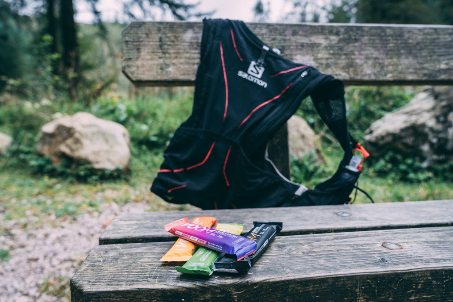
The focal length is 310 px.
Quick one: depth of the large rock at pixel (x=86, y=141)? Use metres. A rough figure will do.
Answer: 1.89 metres
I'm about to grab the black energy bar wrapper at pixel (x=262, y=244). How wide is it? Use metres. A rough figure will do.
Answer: 0.04 metres
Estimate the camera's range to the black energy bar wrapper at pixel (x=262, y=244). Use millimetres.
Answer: 482 millimetres
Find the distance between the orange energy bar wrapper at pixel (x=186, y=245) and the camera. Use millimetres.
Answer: 481 millimetres
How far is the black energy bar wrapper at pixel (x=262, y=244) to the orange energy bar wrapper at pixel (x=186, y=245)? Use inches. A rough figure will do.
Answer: 5 inches
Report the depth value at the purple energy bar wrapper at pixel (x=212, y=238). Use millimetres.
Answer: 462 millimetres
